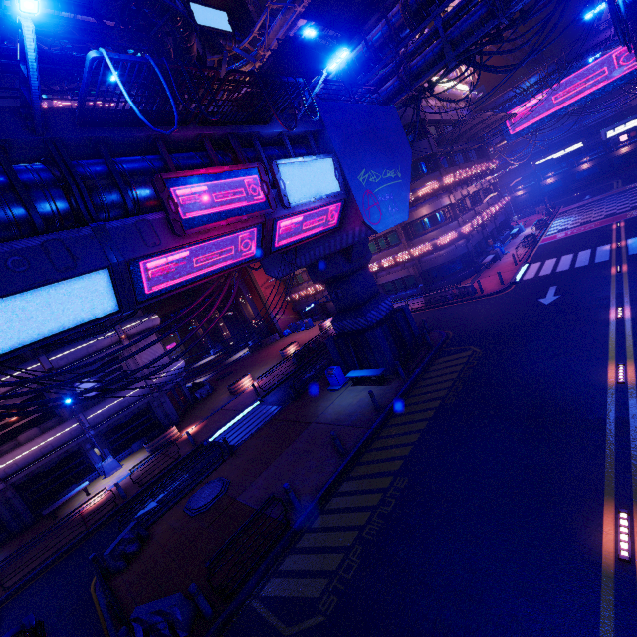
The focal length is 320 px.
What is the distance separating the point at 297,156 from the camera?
1268 centimetres

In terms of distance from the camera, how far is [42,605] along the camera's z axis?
41.0 feet

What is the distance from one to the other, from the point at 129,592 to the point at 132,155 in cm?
1413

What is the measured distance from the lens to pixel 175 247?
8.66 meters

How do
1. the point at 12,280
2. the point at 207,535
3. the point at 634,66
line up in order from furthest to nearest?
the point at 634,66 → the point at 207,535 → the point at 12,280

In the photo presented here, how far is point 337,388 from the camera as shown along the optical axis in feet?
61.8

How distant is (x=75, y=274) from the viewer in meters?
7.08

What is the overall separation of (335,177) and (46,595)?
2084cm

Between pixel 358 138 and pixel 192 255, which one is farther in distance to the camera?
pixel 358 138

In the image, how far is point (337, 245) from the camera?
53.8 feet

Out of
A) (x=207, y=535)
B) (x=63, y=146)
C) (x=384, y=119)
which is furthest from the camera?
(x=384, y=119)

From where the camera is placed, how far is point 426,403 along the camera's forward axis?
14.0 metres

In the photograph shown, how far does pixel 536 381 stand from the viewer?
39.8ft

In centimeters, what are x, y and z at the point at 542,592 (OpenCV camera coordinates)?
(437, 534, 621)

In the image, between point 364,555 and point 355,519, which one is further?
point 355,519

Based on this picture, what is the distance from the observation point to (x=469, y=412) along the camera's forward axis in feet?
39.9

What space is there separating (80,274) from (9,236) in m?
1.57

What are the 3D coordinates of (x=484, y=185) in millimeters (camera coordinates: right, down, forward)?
(18943, -15188, 36406)

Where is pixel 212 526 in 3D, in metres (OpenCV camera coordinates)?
(-4.06, 7.94, 12.19)

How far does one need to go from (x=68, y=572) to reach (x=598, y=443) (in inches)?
812

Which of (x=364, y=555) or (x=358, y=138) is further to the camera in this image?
(x=358, y=138)

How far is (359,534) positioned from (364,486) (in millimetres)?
1841

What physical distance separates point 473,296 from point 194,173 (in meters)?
22.0
